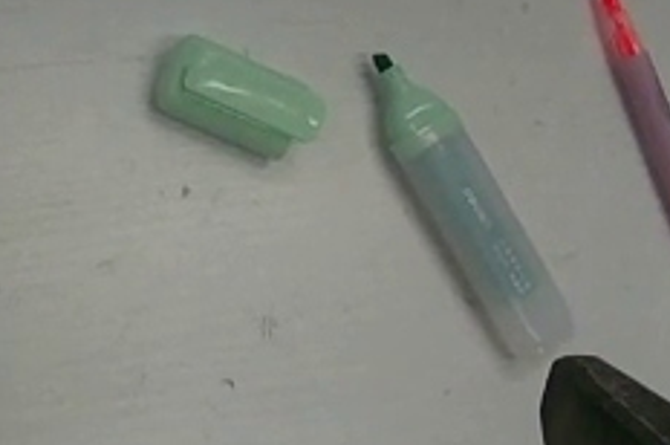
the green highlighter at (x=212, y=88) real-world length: 1.8 in
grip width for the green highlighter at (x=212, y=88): 0.9 in
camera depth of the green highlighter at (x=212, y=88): 12.3 in
